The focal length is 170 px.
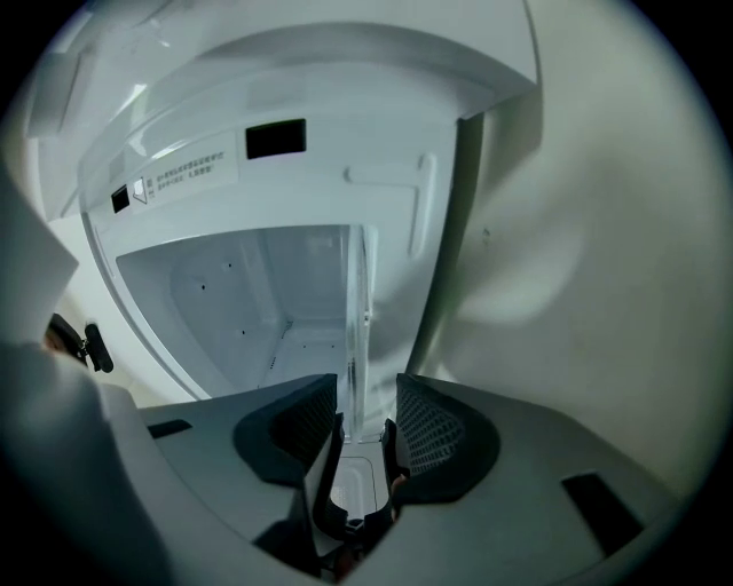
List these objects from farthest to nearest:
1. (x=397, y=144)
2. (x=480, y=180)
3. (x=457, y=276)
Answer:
(x=457, y=276) > (x=480, y=180) > (x=397, y=144)

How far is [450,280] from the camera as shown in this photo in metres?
0.114

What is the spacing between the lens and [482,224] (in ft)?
0.264

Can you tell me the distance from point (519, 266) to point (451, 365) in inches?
3.31

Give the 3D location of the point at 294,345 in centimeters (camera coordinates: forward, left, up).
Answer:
(33.5, 15.0, -11.1)

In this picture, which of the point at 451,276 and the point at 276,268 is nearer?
the point at 451,276

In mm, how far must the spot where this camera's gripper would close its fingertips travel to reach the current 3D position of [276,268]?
266

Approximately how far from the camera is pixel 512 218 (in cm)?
6.1

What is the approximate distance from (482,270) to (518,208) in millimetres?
37

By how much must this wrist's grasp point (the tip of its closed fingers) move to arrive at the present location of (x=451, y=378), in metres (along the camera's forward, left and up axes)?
(0.007, -0.069, -0.011)

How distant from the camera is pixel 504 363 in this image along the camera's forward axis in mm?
67

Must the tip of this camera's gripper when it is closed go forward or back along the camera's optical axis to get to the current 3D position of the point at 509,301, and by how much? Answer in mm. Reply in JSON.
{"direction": "back", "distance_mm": 39}

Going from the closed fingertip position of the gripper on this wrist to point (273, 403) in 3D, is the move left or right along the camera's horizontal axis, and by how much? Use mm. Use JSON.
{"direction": "left", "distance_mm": 29}

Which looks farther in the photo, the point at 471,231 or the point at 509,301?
the point at 471,231

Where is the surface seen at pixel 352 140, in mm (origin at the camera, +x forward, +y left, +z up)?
(52, 6, 56)

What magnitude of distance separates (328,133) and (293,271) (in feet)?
0.951

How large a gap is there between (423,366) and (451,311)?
7.5 cm

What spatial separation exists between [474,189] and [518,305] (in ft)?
0.221

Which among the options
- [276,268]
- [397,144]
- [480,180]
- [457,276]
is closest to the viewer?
[397,144]

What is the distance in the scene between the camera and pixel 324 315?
14.98 inches

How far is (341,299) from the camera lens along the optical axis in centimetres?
36.8

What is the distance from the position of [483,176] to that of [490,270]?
0.050 metres

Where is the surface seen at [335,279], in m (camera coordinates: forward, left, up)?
(0.339, 0.064, 0.024)

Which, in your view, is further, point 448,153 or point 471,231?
point 471,231

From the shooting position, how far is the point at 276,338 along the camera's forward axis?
1.061 ft

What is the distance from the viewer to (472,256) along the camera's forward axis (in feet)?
0.302

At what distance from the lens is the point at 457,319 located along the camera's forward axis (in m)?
0.109
